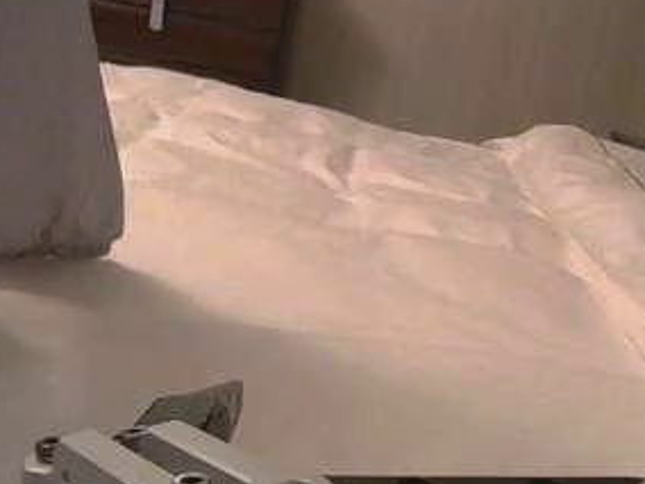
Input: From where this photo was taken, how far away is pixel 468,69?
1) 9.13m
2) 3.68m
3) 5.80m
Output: 2) 3.68m
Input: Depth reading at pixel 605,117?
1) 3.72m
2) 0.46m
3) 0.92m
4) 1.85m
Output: 1) 3.72m
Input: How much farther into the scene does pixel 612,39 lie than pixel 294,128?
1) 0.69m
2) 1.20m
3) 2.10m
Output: 3) 2.10m
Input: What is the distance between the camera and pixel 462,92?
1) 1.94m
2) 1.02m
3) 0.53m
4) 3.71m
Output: 4) 3.71m
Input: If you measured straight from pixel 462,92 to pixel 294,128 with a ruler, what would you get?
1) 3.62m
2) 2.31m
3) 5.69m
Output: 2) 2.31m
